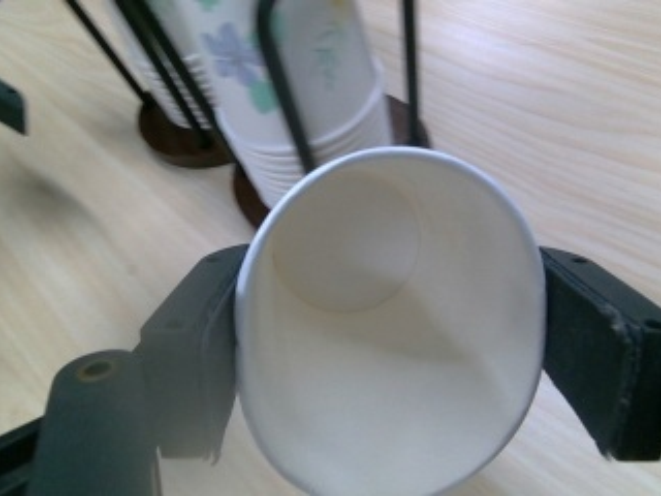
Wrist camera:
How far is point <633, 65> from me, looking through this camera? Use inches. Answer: 9.4 inches
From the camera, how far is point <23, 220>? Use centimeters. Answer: 28.3 centimeters
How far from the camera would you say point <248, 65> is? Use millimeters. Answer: 149 millimeters
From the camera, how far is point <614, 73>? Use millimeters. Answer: 238 millimeters
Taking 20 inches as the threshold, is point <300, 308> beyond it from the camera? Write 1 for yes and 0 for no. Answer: 0
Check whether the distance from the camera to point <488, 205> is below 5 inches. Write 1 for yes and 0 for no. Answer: 1
